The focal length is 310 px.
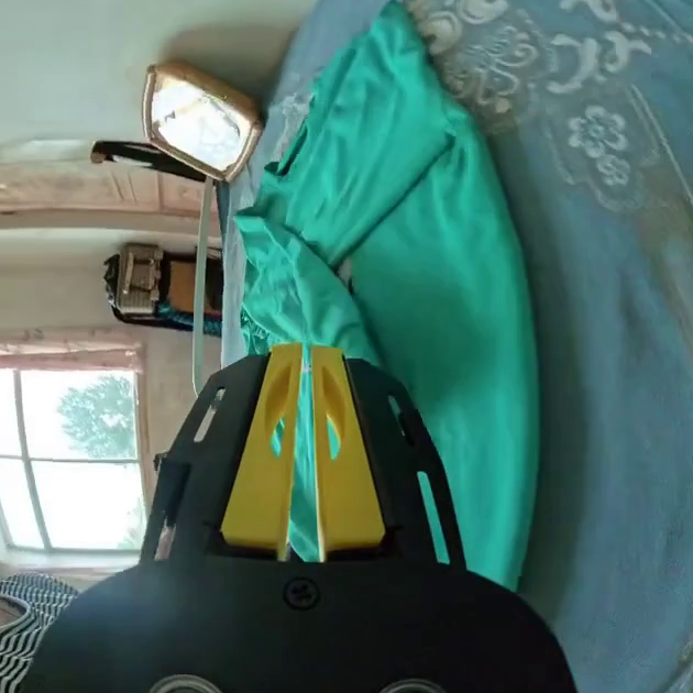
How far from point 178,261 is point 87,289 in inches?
40.16

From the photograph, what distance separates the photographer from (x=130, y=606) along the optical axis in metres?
0.03

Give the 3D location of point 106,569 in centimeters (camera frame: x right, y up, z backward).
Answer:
(-269.6, -262.8, -225.0)

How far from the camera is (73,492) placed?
2227 mm

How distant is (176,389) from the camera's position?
2635mm

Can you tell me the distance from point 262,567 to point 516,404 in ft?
0.54

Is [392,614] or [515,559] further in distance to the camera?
[515,559]

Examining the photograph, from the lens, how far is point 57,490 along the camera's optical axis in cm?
212.1

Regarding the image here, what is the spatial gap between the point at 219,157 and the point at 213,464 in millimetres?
1020

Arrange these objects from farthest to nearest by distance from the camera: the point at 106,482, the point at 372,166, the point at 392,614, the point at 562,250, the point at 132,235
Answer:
the point at 106,482 → the point at 132,235 → the point at 372,166 → the point at 562,250 → the point at 392,614

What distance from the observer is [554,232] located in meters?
0.15

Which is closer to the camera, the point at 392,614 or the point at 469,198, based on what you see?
the point at 392,614

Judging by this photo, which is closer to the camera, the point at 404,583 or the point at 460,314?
the point at 404,583

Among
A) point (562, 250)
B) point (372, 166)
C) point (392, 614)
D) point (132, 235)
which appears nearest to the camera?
point (392, 614)

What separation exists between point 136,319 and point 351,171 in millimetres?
2228

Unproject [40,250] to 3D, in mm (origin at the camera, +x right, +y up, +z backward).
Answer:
(-2280, 769, -1499)

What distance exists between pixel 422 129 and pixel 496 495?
10.85 inches

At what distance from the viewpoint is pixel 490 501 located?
0.572 feet

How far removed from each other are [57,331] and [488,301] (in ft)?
10.56

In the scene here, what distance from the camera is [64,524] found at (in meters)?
2.14

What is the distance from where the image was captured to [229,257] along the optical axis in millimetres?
893

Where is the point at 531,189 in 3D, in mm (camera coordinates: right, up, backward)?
(118, 96, -160)

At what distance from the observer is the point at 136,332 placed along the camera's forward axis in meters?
2.39
